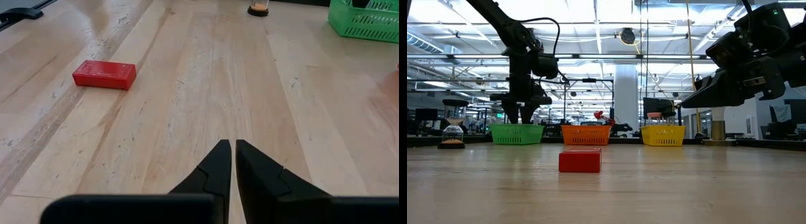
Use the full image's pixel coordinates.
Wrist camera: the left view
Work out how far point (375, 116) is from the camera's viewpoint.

25.8 cm

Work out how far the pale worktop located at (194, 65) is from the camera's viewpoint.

31.8 cm

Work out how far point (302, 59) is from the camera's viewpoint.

35.0 cm

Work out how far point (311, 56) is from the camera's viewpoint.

35.8 cm

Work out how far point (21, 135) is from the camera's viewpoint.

21.6 cm

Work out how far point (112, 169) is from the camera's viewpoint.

19.5 cm

